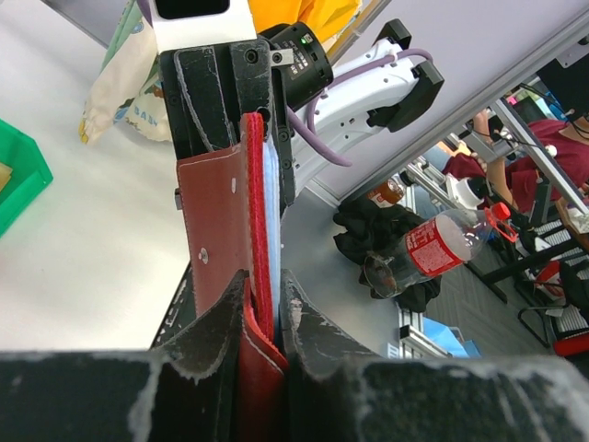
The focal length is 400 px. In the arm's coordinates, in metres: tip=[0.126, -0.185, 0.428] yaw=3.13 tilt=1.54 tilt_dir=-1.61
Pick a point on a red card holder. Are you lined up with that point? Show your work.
Red card holder: at (218, 216)
Going straight down, the gripper lands at: (44, 434)
Gap right in the picture ≈ -0.016 m (measured in the arm's xy plane; from this camera angle, the point appears right of the landing spot)
Gap up in the picture ≈ 0.025 m
Picture right, in the arm's axes = (cos(yaw), sin(yaw)) = (cos(3.13), sin(3.13)) = (-1.000, 0.012)
Picture up, in the arm's axes = (-sin(yaw), cos(yaw)) = (-0.012, -1.000)
Move = gap right × picture right + gap up × picture up = -0.016 × (-1.000, 0.012) + 0.025 × (-0.012, -1.000) = (0.016, -0.025) m
Target = tip + move = (0.126, -0.185) + (0.016, -0.025) = (0.142, -0.210) m
Distance to move = √(0.016² + (-0.025)²) = 0.030 m
Lined up (within 0.02 m)? 0.030 ≥ 0.02, so no
